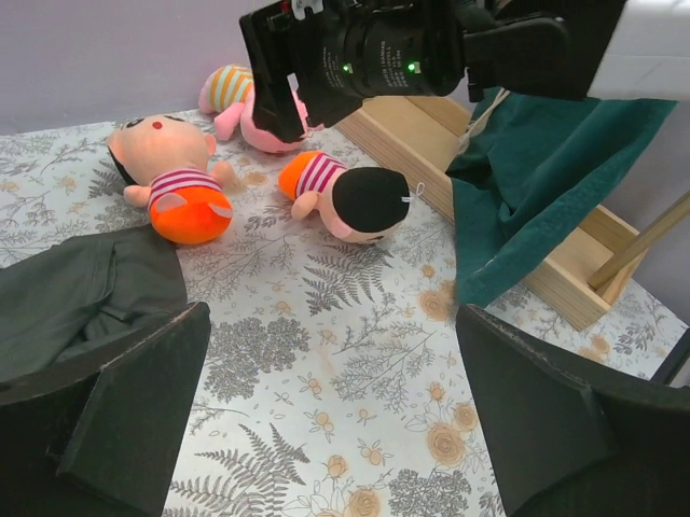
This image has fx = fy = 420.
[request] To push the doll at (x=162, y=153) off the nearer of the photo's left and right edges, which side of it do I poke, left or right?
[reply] right
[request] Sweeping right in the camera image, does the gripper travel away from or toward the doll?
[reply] away from
